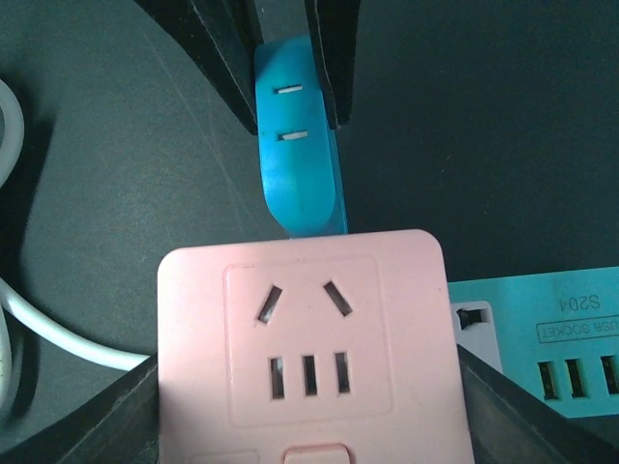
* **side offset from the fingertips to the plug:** 0.5 cm to the left.
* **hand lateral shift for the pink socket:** 0.3 cm to the left.
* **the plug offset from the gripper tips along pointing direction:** 1.2 cm.
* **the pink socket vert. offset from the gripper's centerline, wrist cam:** 2.0 cm up.
